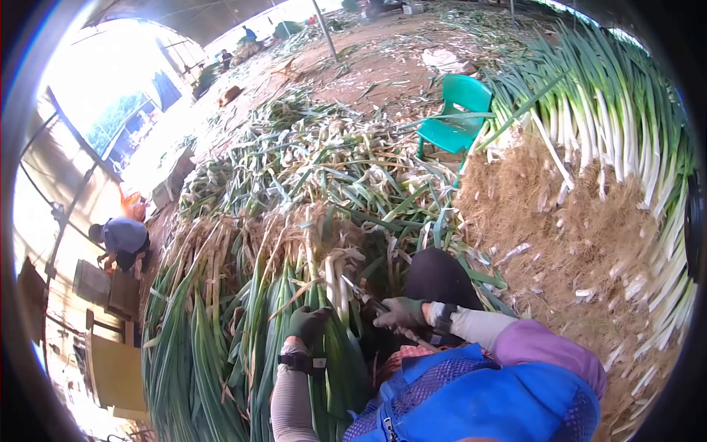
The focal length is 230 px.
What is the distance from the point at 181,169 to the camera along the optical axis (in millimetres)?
1980

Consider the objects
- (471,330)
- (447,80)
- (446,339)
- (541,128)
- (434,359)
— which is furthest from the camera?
(447,80)

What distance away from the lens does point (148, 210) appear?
200.6 cm

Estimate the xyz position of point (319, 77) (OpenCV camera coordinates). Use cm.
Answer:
(-46.7, -183.1, 231.4)

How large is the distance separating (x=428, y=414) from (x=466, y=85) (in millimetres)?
1223

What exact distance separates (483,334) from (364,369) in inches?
11.70

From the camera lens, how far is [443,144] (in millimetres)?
977

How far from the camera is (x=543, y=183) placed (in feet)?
1.540

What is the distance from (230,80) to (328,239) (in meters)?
5.175

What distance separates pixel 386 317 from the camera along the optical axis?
0.454 metres

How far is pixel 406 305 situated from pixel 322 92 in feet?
7.466

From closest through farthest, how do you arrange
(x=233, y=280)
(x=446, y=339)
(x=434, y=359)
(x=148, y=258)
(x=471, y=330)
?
(x=434, y=359), (x=471, y=330), (x=446, y=339), (x=233, y=280), (x=148, y=258)

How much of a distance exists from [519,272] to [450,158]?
0.803 meters

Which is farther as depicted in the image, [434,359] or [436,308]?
[436,308]

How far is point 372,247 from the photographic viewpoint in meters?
1.060

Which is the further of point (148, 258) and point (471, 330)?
point (148, 258)

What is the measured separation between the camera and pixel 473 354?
328 mm

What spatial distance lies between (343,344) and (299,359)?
0.139 m

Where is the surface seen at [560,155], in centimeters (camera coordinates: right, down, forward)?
(58.1, -20.5, 42.8)

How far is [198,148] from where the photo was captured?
2410 mm

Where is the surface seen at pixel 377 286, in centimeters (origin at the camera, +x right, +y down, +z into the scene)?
(7.6, 23.5, 87.2)

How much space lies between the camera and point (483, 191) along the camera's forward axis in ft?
2.635

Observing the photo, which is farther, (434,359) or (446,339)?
(446,339)
